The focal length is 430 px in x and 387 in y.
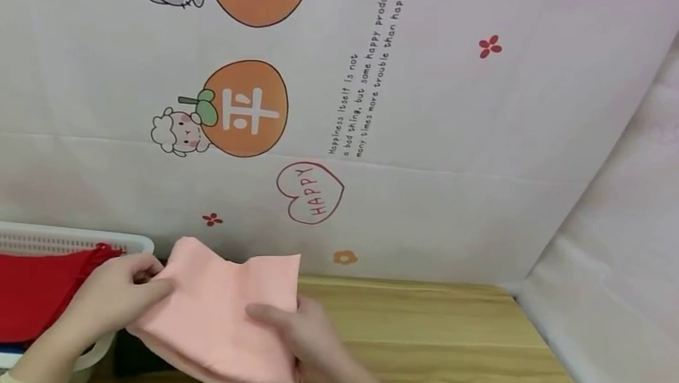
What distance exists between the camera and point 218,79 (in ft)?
1.831

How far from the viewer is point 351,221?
29.26 inches

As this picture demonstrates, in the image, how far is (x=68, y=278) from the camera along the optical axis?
566 mm

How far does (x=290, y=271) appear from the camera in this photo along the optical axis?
0.565 metres

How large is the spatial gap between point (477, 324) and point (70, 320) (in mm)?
655

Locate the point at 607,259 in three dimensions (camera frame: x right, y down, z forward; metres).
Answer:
(0.427, 0.122, 0.753)

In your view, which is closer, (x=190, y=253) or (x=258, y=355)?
(x=258, y=355)

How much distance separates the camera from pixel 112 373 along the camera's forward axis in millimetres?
546

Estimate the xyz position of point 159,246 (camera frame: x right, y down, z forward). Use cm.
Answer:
(-32.0, 10.9, 72.4)

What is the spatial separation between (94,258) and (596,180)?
0.807 m

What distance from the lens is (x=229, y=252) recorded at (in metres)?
0.761

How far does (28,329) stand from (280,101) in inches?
18.88

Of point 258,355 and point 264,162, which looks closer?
point 258,355

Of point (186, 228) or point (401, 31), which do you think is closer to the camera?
point (401, 31)

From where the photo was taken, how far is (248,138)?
620 millimetres

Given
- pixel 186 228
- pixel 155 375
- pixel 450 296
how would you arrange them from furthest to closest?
pixel 450 296
pixel 186 228
pixel 155 375

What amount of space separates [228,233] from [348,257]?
22.9 centimetres

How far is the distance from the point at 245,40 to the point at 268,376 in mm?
462

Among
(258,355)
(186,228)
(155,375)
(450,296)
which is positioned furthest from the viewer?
(450,296)

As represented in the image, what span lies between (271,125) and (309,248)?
28.0 cm

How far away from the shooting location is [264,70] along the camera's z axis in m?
0.563

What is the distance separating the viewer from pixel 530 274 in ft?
2.906

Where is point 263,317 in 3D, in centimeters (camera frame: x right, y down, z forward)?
(-9.3, 17.0, 51.3)
